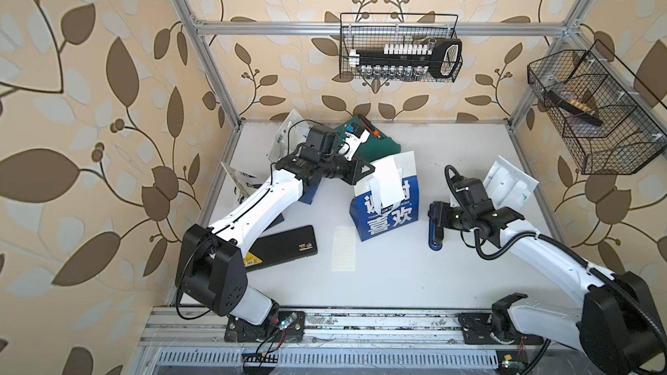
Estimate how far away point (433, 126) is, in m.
1.231
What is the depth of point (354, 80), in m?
1.107
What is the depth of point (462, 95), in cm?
115.9
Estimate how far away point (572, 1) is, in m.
0.888
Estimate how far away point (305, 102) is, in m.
1.189
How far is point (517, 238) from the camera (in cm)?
55.4
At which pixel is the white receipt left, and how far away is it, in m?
(341, 256), 0.881 m
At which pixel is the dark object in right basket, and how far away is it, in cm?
(565, 105), 75.9 cm
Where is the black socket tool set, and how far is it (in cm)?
(437, 59), 85.3 cm
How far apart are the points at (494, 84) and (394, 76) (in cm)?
47.5
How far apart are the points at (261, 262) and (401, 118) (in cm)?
79.0
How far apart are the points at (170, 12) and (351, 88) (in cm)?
62.4
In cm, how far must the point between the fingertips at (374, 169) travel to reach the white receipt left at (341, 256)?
29.7
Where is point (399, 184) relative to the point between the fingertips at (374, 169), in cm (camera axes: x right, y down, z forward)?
7.2, 4.4, 2.4
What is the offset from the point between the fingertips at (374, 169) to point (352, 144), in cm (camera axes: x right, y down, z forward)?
-5.8, -6.7, -7.2
